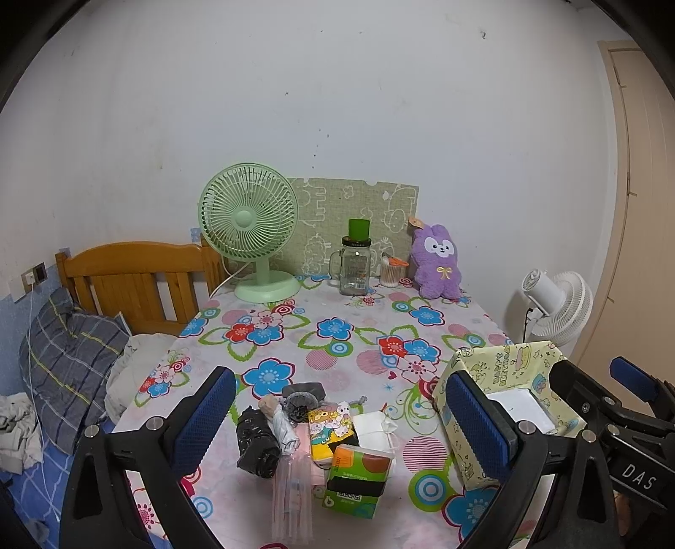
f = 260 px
Query: Estimate the camera's range to the spot at (270, 439). In mm, please.
Result: 232
Query: How far apart, point to point, are the spot at (343, 335) and the spot at (325, 466), in mm?
Result: 287
Query: Does the spot at (343, 335) appear closer to the camera than the spot at (530, 414) in this picture? Yes or no?
Result: no
Query: Along the viewing direction, how far away is the spot at (325, 466), in mm?
Result: 233
Query: I need the actual distance from the spot at (346, 253) to the spot at (270, 439), not the on-screen one. In mm, please.
Result: 469
Query: please estimate depth for the spot at (230, 105)
In mm, please.
Result: 546
Query: How much distance lies between the spot at (133, 256) and the spot at (530, 414), point to point, in mm?
Result: 1118
Query: Estimate the distance from the camera to the spot at (346, 253). In mm, please.
Result: 619
